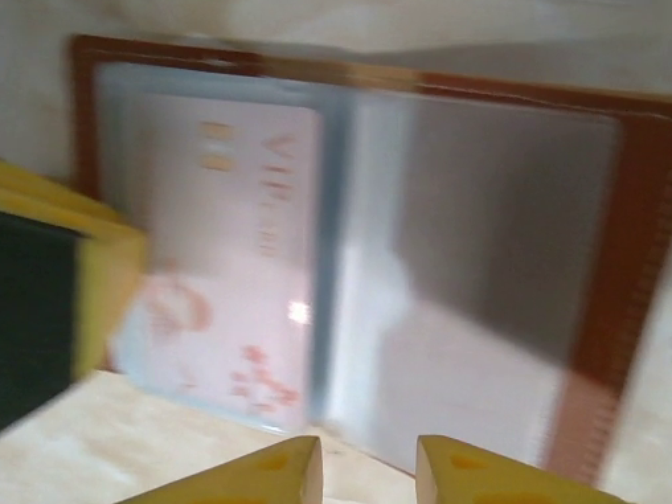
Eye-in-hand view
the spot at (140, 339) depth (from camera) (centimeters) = 15.6
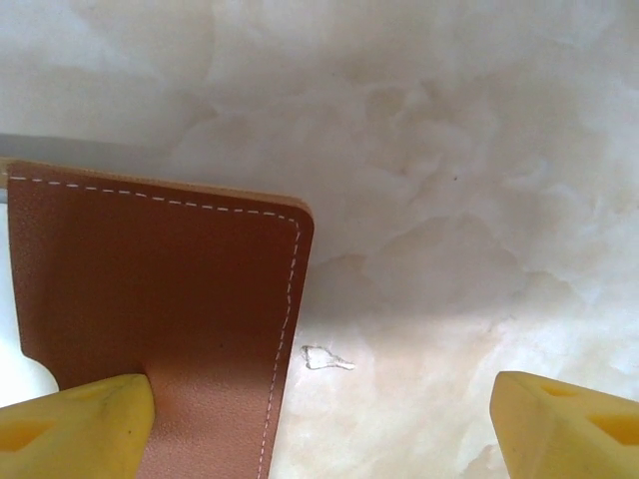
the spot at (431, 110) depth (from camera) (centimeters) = 9.3
